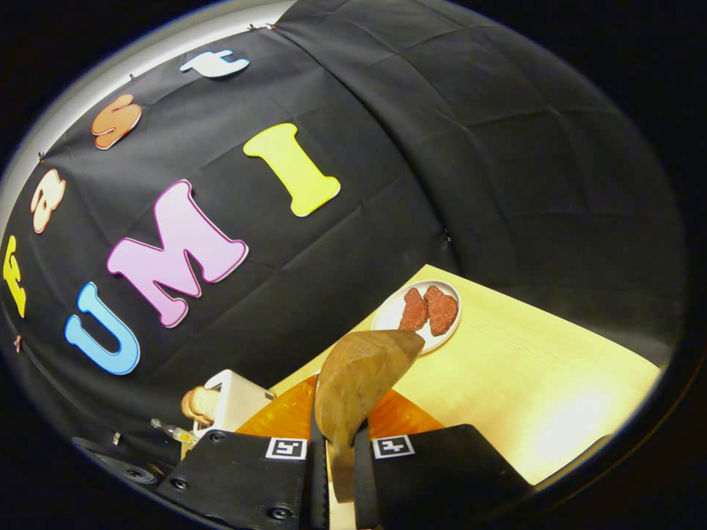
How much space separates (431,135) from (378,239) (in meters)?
0.445

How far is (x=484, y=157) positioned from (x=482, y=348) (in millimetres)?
605

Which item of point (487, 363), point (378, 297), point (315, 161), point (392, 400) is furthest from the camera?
point (378, 297)

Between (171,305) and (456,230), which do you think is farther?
(456,230)

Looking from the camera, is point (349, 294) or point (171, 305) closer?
point (171, 305)

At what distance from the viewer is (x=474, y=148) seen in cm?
56.8

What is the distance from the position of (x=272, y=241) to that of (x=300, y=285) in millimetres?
163

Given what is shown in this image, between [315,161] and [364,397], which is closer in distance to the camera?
[364,397]

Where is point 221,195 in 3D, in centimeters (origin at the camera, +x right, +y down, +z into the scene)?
(-35.0, -21.6, 53.8)

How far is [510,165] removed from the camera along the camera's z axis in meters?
0.522

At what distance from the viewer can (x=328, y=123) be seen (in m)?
0.642

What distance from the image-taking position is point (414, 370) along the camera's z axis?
1.277 ft

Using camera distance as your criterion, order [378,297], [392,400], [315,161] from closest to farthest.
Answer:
[392,400], [315,161], [378,297]

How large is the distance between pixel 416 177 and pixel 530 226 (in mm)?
460

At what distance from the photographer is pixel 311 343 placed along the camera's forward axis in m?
0.694

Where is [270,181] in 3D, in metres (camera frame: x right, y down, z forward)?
(-0.228, -0.268, 0.597)

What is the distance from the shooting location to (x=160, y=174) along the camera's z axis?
44.3cm

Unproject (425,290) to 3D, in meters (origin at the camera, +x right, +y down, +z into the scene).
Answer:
(0.166, 0.065, 0.526)

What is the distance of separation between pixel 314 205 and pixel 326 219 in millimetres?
60

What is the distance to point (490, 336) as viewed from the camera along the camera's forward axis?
0.350 metres

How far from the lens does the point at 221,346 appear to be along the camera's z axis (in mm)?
570

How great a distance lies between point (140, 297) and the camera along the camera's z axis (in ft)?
1.470

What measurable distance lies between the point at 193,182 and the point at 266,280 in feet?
1.261
